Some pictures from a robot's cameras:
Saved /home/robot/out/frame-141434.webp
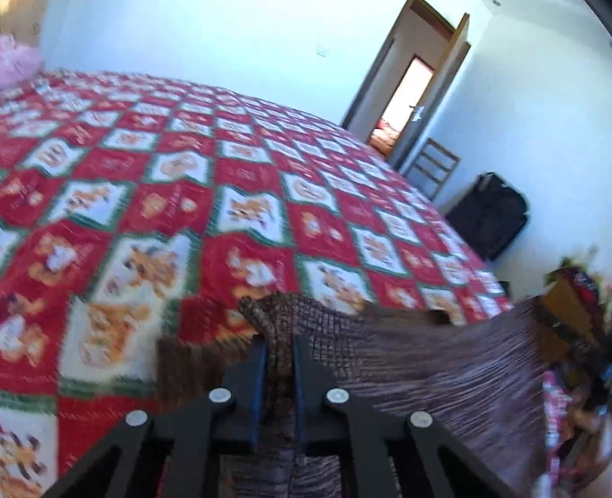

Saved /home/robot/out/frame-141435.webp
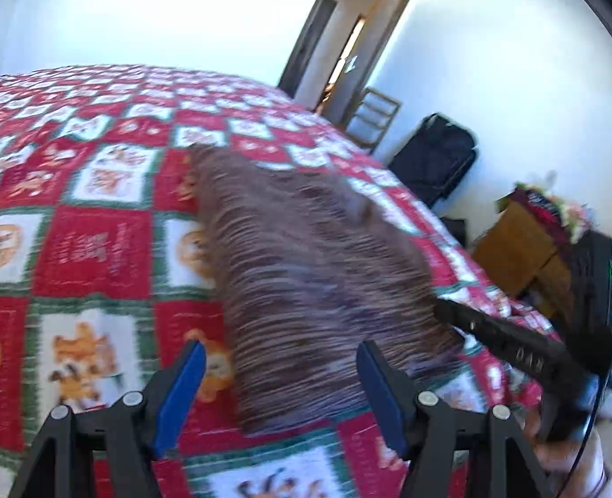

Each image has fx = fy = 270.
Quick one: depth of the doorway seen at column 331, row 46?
131.1 inches
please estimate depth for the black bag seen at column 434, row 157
70.0 inches
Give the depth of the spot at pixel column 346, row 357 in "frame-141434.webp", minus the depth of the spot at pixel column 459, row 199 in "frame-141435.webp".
-62.8 inches
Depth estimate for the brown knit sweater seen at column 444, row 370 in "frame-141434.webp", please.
6.1 inches
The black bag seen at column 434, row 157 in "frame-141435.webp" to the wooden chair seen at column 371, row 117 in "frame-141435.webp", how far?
25.8 inches
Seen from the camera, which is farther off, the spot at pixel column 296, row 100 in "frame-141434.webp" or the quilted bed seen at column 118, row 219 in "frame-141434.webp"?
the spot at pixel column 296, row 100 in "frame-141434.webp"
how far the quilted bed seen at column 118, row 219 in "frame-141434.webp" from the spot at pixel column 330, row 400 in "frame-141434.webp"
9.3 inches
